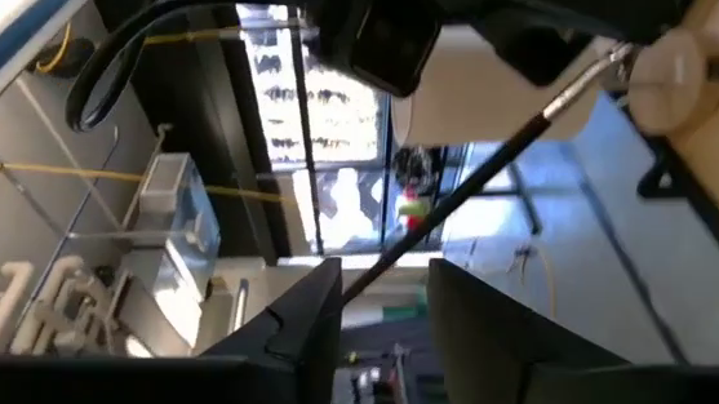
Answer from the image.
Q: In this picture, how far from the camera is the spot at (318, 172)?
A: Looks like 4.479m.
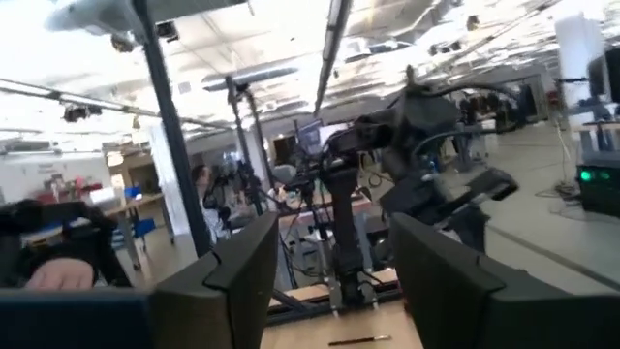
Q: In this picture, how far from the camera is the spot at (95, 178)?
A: Looks like 5.063m.
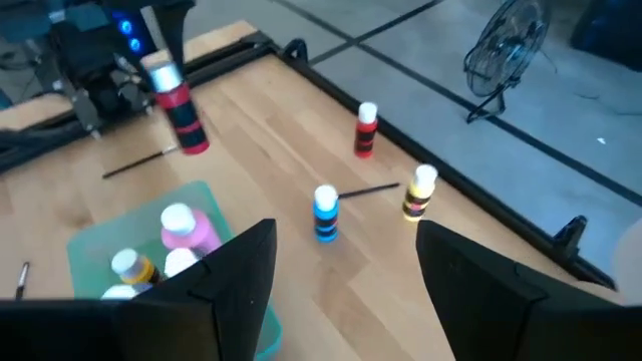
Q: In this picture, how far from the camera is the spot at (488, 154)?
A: Looks like 1.673m.
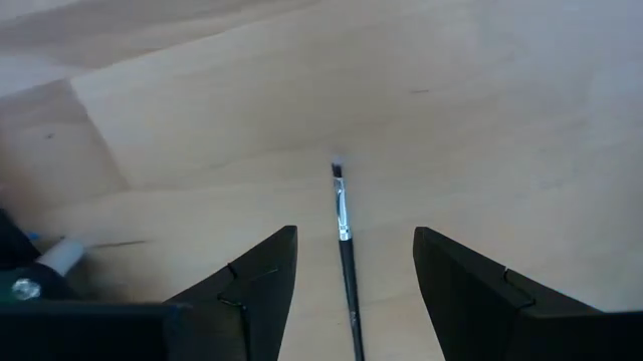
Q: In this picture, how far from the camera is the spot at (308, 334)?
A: Looks like 0.182m.
